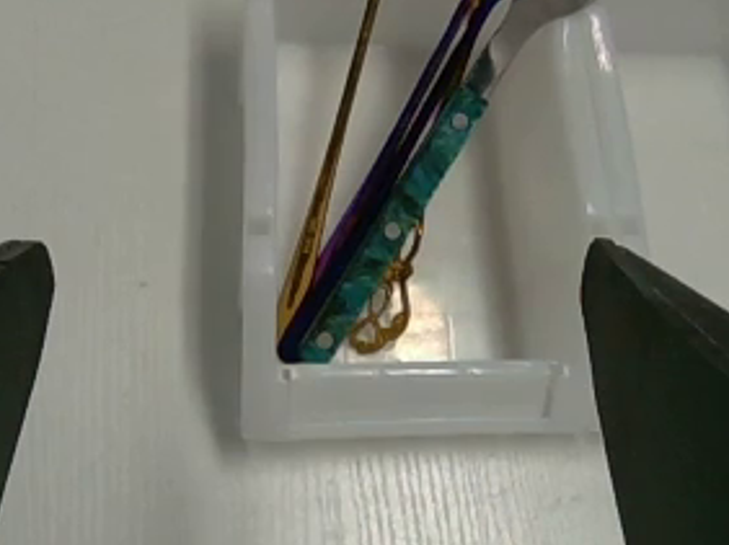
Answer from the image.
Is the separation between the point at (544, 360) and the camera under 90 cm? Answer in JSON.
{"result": true}
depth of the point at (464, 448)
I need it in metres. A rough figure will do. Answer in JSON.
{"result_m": 0.38}
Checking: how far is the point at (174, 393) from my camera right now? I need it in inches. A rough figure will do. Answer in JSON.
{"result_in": 15}
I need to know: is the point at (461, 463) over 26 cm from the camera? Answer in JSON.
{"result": true}
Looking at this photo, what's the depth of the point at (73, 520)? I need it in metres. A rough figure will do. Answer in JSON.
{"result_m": 0.35}
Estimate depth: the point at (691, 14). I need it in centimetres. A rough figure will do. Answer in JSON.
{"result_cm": 42}
